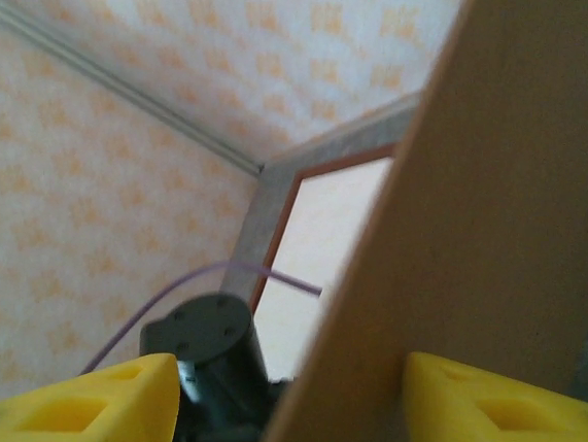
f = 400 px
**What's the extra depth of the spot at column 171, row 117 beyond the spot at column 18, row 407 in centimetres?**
77.0

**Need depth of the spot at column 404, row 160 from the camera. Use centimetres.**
8.7

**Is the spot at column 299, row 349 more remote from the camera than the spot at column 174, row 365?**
Yep.

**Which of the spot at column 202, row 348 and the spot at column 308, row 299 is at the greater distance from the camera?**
spot at column 308, row 299

